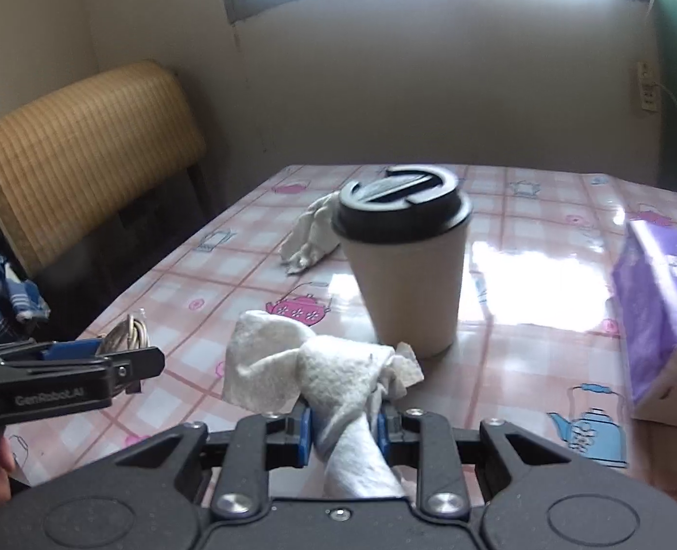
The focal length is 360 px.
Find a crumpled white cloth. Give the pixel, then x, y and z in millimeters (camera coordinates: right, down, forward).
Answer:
[334,375], at (-1, 32, 114)

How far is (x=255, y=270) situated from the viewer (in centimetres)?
40.7

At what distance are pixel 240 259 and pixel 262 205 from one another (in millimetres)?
163

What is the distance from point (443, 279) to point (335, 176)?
458 millimetres

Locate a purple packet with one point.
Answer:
(669,292)

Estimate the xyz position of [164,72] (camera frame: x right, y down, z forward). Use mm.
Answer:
(-586, -711, 992)

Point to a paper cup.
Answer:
(412,283)

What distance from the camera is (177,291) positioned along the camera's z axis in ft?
1.304

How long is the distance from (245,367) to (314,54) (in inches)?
46.13

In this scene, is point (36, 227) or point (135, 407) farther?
point (36, 227)

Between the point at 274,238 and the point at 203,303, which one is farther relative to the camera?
the point at 274,238

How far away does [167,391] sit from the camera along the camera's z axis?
0.268 meters

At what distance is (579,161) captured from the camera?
938mm

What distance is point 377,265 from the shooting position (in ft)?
0.662

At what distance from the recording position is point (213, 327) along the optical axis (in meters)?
0.331

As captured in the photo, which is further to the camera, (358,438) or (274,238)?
(274,238)

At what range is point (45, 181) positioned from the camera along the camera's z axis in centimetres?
67.9

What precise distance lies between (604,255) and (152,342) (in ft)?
1.577

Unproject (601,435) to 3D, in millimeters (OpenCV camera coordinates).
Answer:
(163, 94, 162)

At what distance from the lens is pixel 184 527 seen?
1.69 inches
